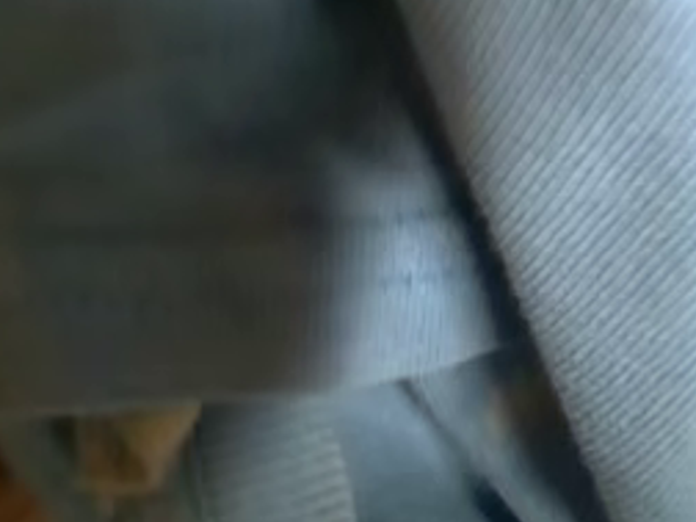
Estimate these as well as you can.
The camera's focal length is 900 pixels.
camera to the surface at (125, 222) distance pls
A rough figure will do.
Answer: It's 3 inches away.
At what distance from the camera does the surface at (200, 363) appear? A rough figure will do.
Answer: I'd say 3 inches.
how far away is the surface at (211, 4) from the camera in this shot
A rough figure will do.
Answer: That's 3 inches.
